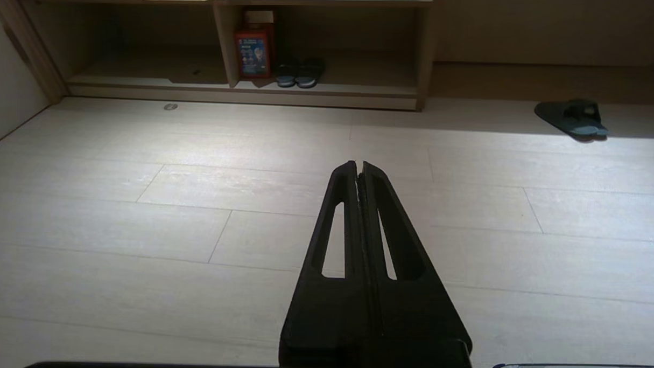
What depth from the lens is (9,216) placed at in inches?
41.93

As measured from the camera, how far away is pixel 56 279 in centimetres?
88.8

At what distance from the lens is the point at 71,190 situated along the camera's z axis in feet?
3.77

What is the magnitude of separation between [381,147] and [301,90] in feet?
1.49

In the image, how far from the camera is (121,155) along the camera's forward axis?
1291 millimetres

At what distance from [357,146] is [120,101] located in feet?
3.71

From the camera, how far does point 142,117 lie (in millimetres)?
1497

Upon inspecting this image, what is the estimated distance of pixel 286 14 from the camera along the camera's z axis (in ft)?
5.80

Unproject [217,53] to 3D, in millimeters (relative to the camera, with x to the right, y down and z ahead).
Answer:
(-568, -673, 1812)

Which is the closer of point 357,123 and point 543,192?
point 543,192

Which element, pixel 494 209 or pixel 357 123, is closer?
pixel 494 209

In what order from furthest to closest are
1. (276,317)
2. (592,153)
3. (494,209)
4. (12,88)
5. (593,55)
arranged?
(593,55) > (12,88) > (592,153) > (494,209) > (276,317)

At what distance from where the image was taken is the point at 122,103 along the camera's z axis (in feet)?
5.22

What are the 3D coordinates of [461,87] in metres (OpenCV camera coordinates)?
(0.630, -0.454, 1.644)

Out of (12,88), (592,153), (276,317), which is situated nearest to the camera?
(276,317)

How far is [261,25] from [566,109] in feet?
4.34

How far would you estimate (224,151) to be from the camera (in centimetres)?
129.9

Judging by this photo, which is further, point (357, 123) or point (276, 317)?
point (357, 123)

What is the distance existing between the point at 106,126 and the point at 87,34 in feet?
2.05

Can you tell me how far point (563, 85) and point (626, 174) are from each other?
25.51 inches

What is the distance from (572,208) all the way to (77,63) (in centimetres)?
213.7

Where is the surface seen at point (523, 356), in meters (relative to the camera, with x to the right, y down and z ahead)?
(0.409, 0.359, 0.717)

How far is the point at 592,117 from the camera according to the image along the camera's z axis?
138.1 cm
